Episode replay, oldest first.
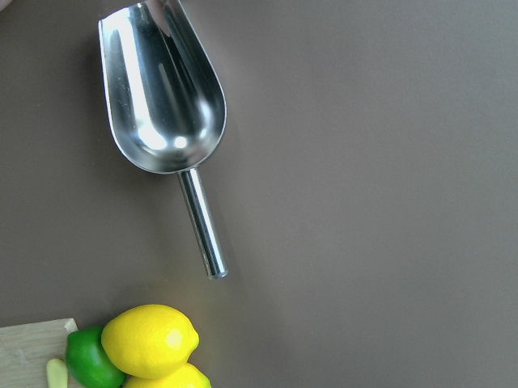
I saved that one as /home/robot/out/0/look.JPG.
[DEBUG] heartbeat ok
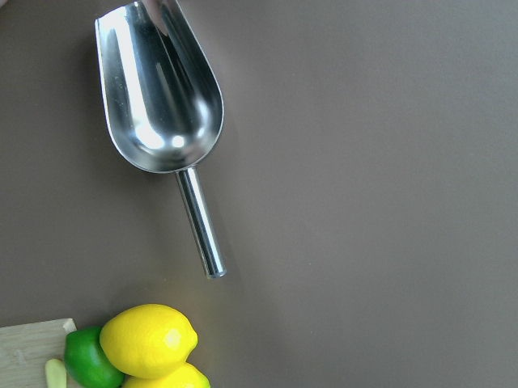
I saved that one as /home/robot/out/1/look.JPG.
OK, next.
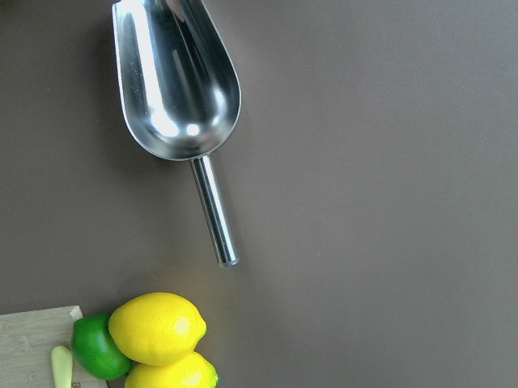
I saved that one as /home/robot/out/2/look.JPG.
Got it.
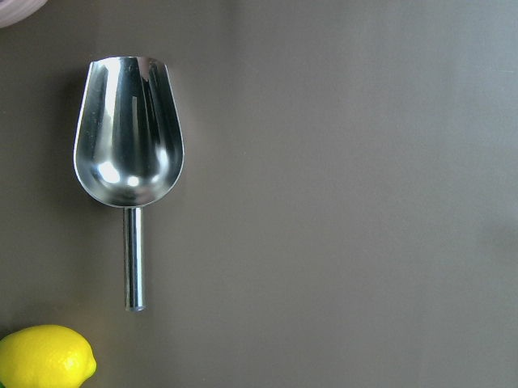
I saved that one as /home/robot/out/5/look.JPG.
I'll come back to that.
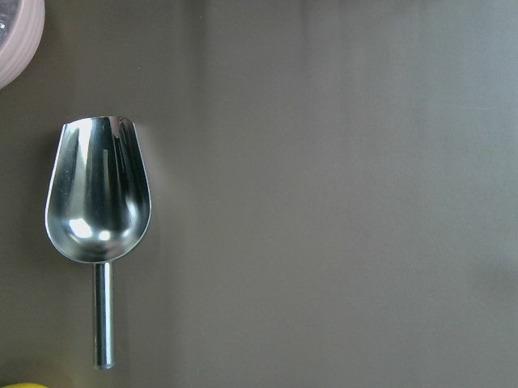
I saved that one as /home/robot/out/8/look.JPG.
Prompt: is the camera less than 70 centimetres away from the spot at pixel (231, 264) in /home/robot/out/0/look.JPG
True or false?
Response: True

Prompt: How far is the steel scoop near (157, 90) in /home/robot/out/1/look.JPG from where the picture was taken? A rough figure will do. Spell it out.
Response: Thirty-two centimetres

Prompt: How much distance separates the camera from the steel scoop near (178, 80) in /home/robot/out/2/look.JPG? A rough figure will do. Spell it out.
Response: Thirty-two centimetres

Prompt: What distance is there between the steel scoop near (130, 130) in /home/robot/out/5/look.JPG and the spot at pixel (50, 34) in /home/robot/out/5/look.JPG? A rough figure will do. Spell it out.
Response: Twelve centimetres

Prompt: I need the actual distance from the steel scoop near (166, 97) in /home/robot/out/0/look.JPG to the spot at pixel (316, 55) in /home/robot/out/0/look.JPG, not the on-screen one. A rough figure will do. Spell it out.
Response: Thirteen centimetres

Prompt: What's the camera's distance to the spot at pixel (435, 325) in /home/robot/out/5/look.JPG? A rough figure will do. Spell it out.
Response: Forty-four centimetres

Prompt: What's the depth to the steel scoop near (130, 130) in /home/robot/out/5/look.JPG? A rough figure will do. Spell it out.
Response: Thirty-six centimetres

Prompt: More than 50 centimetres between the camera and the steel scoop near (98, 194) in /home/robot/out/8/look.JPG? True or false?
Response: False

